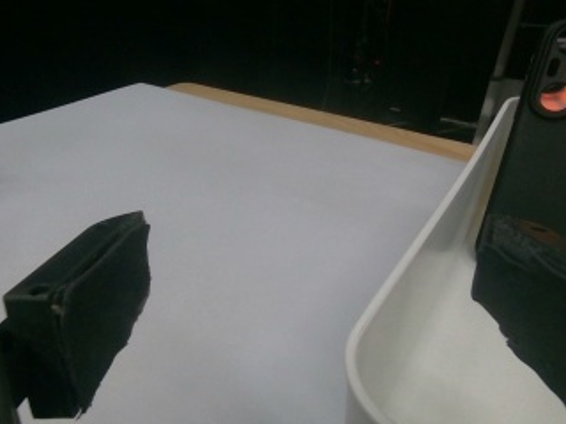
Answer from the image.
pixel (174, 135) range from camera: 0.463m.
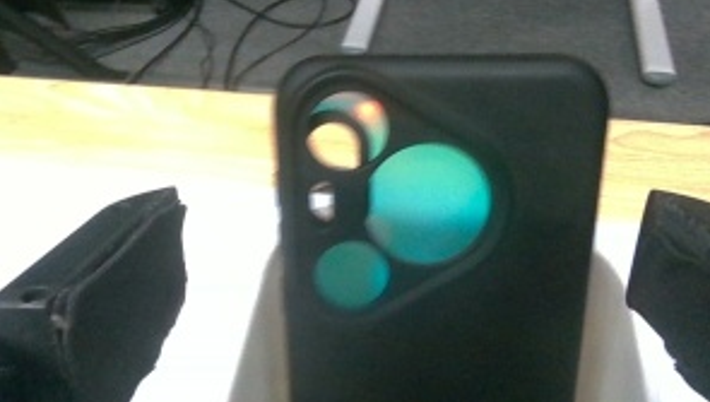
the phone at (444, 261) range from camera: 0.122m.
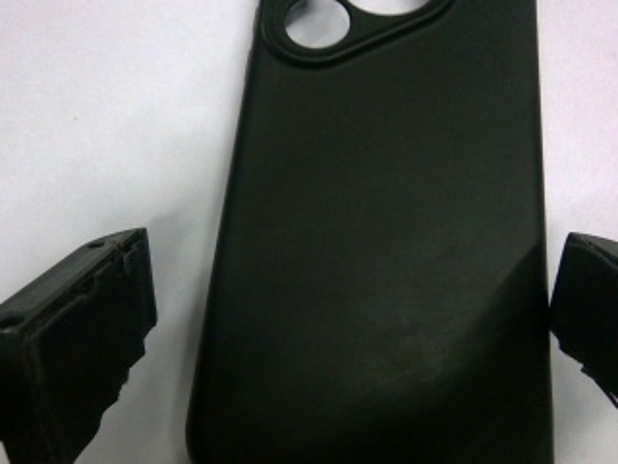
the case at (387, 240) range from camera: 0.097m.
